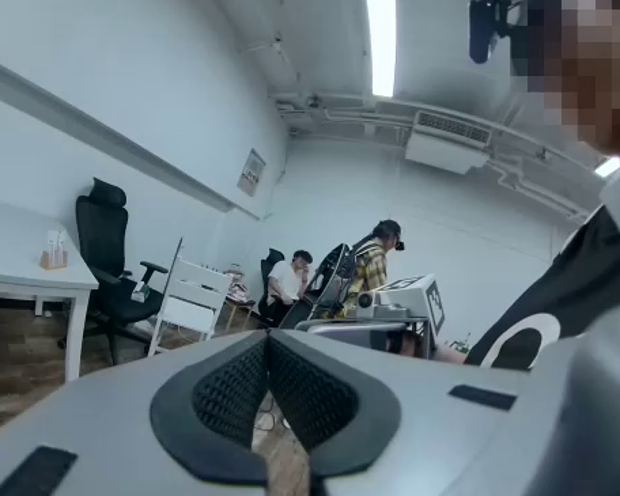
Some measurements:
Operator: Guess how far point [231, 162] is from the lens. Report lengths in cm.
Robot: 202.1
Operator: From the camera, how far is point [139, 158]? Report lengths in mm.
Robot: 1179
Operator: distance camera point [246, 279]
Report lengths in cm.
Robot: 286.7
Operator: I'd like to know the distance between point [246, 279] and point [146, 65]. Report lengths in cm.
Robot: 269.8
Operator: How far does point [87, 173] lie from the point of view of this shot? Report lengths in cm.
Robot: 84.3
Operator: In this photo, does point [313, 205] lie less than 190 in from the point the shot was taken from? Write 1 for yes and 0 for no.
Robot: 1
